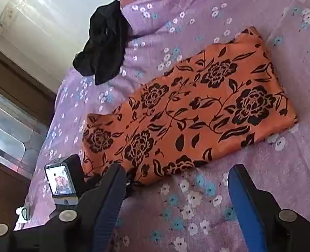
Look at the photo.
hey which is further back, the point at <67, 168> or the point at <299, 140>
The point at <67, 168>
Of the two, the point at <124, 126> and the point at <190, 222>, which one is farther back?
The point at <124, 126>
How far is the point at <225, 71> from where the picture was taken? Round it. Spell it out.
Forty-three centimetres
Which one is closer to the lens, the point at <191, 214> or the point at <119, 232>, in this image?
The point at <191, 214>
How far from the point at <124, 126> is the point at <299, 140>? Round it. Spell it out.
Forty centimetres
